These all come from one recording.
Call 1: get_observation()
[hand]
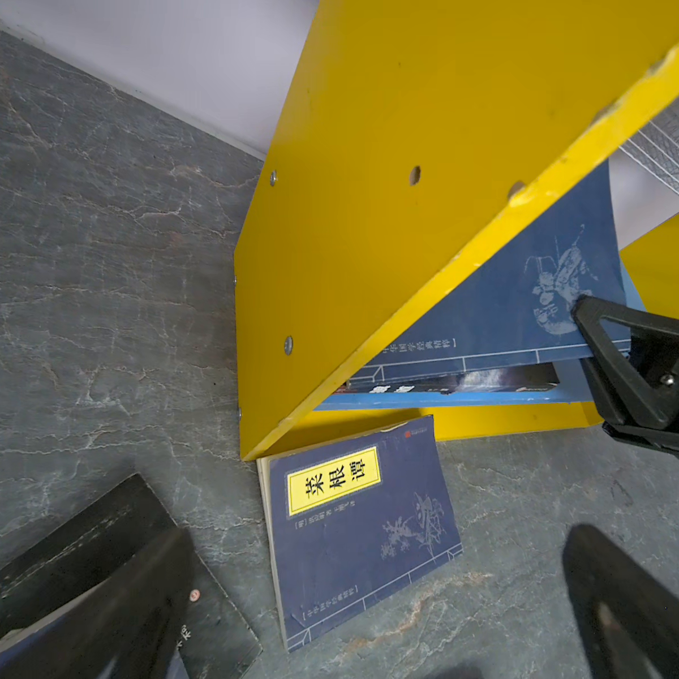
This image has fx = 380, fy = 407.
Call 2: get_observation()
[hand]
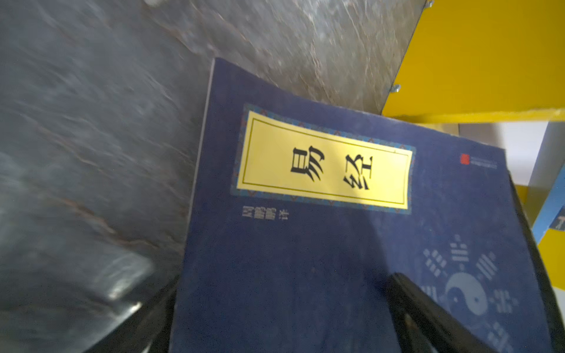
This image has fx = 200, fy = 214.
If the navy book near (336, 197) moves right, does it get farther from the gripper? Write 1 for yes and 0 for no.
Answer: 1
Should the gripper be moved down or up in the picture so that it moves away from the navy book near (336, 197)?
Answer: down
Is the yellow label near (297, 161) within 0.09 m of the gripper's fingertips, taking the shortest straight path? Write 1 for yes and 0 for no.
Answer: 1
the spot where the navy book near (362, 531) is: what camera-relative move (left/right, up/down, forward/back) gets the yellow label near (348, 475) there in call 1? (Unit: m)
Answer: right by 0.013; down by 0.045; back by 0.002
